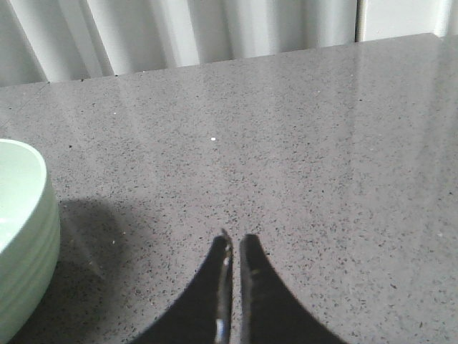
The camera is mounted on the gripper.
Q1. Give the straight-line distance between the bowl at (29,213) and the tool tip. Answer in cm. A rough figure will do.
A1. 14 centimeters

